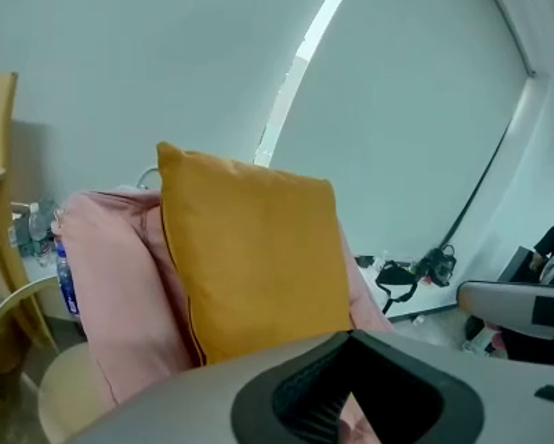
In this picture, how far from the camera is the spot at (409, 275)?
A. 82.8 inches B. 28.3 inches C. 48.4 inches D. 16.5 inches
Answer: C.
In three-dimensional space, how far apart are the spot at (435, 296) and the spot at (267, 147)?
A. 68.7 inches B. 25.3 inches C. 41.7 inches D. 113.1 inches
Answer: A.
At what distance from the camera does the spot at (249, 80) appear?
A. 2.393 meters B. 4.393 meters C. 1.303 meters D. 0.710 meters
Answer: D.
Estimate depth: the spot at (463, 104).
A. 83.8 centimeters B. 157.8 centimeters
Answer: A.
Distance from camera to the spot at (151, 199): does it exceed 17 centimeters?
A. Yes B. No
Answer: A.
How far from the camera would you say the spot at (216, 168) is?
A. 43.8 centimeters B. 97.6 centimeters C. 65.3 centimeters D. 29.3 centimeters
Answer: D.
